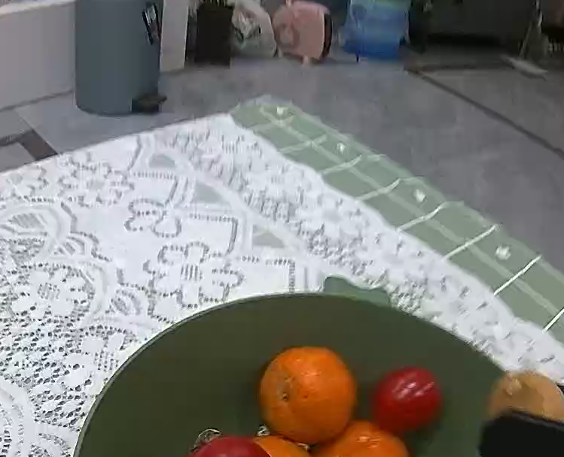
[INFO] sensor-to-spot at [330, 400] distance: 23.0 cm
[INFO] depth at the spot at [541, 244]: 135.6 cm
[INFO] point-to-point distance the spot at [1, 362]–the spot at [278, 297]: 16.9 cm
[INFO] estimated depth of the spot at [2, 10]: 137.5 cm
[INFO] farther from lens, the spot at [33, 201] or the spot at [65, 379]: the spot at [33, 201]
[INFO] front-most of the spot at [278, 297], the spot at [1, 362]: the spot at [278, 297]
